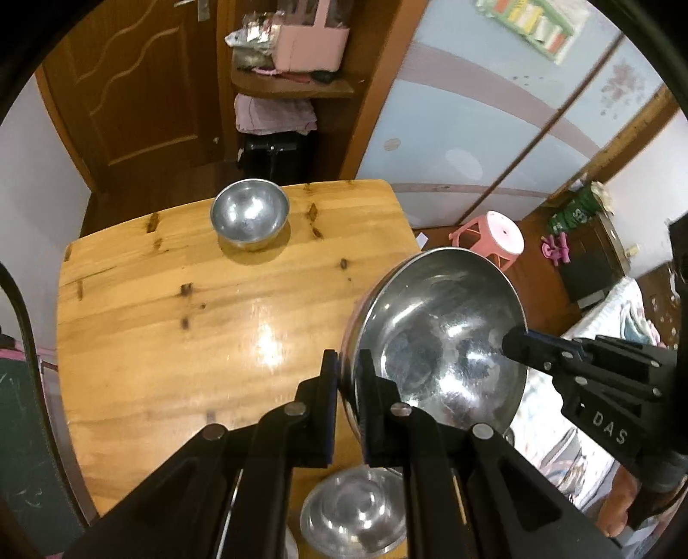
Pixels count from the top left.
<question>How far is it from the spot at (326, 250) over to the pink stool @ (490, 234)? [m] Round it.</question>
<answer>The distance is about 0.95 m.</answer>
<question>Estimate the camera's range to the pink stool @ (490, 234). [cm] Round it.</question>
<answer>Around 103 cm.</answer>
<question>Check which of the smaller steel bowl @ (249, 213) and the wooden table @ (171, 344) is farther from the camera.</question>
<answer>the smaller steel bowl</answer>
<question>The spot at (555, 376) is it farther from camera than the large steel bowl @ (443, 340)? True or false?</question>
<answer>false</answer>
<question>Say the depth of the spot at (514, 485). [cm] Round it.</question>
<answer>The camera is 5 cm from the spot at (514, 485).</answer>
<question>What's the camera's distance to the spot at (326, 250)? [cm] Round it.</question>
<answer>40 cm or so.</answer>
